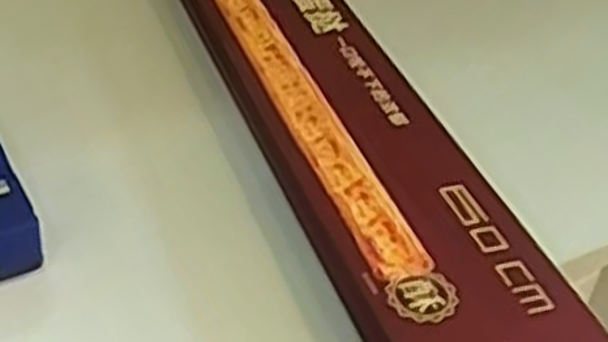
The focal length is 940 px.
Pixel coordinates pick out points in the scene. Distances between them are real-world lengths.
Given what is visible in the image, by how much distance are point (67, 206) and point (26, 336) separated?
0.371 feet

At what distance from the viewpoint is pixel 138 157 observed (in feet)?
2.16

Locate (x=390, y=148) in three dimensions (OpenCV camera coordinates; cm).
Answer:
(5.7, -1.5, 61.5)

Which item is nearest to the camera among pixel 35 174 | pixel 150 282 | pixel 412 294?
pixel 412 294

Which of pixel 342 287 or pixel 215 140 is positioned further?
pixel 215 140

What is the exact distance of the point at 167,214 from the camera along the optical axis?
61.9 centimetres

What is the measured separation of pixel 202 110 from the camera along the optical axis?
0.70 m

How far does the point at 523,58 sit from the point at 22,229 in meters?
0.77

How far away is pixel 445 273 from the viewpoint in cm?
52.8

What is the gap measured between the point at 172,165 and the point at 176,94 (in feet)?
0.27

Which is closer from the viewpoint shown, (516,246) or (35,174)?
(516,246)

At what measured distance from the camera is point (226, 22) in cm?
72.0

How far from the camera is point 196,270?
585 mm

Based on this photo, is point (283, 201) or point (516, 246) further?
point (283, 201)

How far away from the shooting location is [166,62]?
748mm

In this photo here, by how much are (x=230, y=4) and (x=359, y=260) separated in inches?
11.32

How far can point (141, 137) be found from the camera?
0.68 m

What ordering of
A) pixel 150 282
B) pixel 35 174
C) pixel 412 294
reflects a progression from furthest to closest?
pixel 35 174, pixel 150 282, pixel 412 294

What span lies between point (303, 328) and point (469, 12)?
0.69m

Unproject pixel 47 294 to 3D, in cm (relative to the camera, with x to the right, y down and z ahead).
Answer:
(-15.0, 7.2, 54.4)

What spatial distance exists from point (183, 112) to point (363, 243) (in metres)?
0.21

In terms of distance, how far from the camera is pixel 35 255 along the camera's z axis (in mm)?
537

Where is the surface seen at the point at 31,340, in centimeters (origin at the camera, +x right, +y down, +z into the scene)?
(-15.2, 9.4, 51.7)
